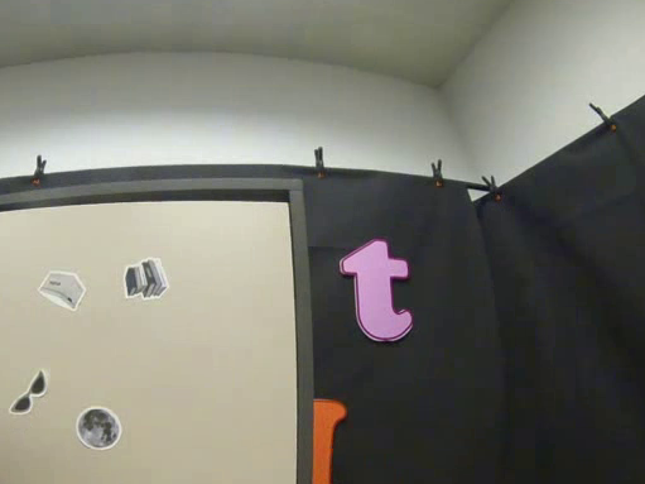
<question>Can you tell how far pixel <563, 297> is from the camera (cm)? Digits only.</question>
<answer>93.7</answer>
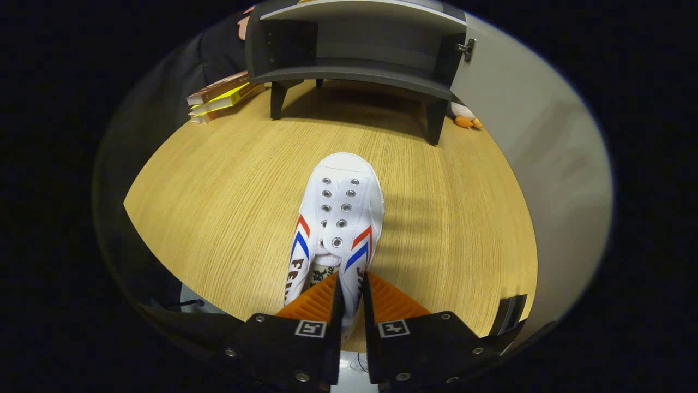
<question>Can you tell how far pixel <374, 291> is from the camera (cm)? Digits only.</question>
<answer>11.3</answer>
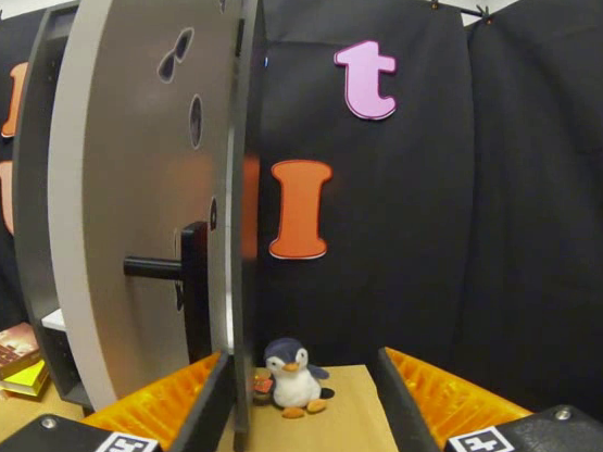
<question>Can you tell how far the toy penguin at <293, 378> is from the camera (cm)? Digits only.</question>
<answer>69.1</answer>
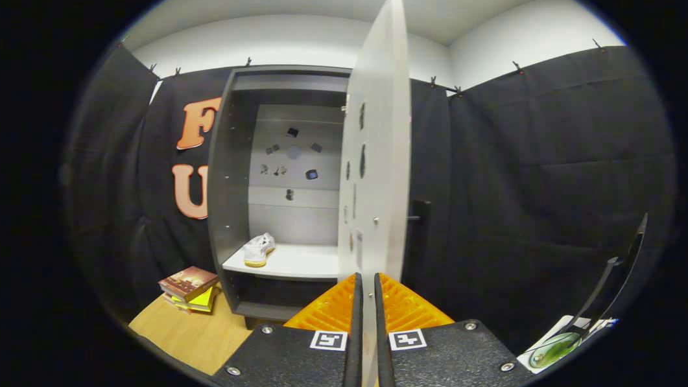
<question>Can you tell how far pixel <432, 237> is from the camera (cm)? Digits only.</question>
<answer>113.7</answer>
